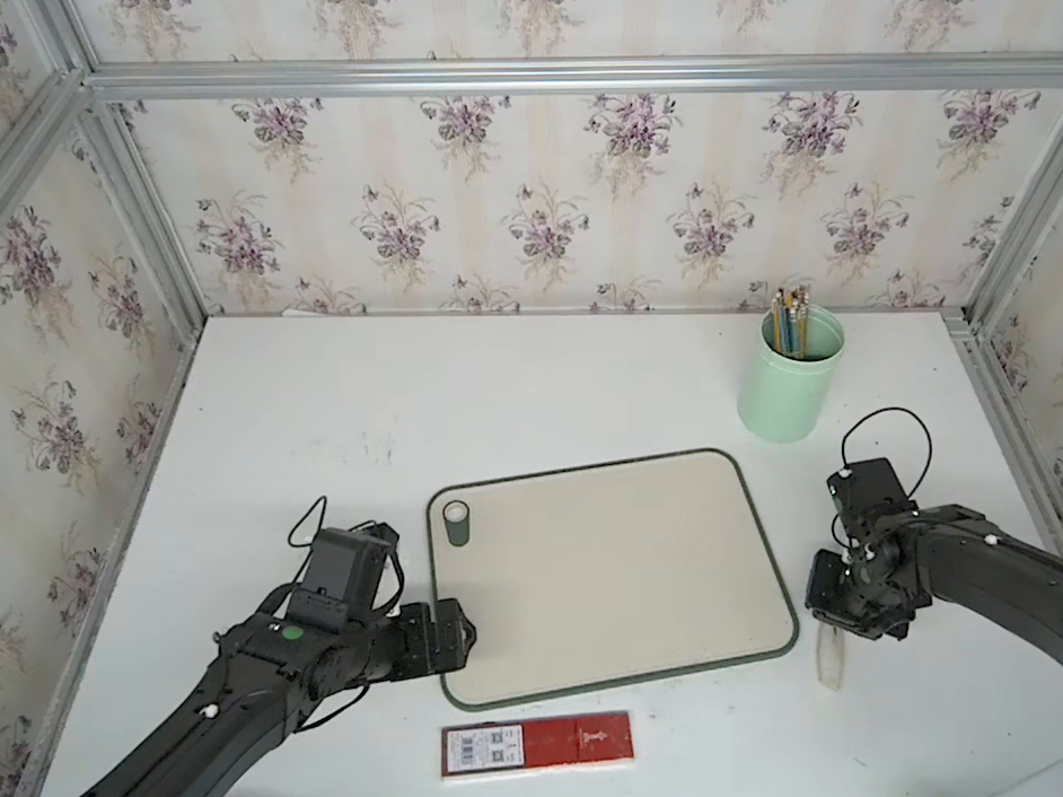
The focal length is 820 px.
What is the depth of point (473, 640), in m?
0.83
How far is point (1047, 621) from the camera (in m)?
0.53
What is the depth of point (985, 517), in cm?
67.3
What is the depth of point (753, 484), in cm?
105.0
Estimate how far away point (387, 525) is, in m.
0.81
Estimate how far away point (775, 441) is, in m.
1.09
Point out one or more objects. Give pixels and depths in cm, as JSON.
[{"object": "white cleaver knife", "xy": [828, 635], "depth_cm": 89.9}, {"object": "beige green-rimmed cutting board", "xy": [617, 570], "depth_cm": 96.6}, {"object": "mint green pencil cup", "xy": [785, 390], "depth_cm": 102.8}, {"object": "red rectangular box", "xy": [564, 741], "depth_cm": 82.6}, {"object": "coloured pencils bundle", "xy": [789, 309], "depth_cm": 99.3}]
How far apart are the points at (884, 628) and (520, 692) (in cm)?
37.8
